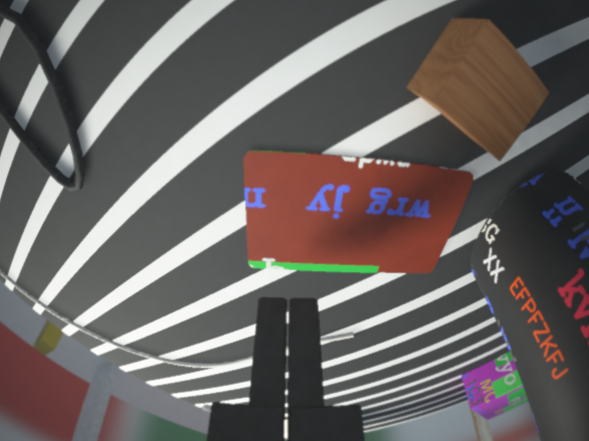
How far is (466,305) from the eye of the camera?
0.481 feet

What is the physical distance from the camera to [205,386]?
21.7 centimetres

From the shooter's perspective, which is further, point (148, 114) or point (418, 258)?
point (418, 258)

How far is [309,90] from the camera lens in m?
0.08

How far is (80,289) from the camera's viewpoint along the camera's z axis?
0.14 meters

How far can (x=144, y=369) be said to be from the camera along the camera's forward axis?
0.20 metres

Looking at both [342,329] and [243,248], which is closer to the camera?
[243,248]

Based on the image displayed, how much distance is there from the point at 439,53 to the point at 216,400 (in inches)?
12.11

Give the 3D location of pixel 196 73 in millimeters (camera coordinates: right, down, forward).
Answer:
(-30, -45, 77)

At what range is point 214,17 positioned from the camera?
67mm

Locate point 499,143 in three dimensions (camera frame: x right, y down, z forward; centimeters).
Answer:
(5.9, -2.3, 6.8)

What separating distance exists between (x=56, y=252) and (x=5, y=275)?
0.09 metres

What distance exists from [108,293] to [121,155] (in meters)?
0.09

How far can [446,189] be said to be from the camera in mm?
100

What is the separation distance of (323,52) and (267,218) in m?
0.06

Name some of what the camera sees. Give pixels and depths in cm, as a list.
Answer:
- card (349,212): 10.7 cm
- can (555,310): 6.2 cm
- block (479,83): 5.9 cm

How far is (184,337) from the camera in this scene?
16.4cm
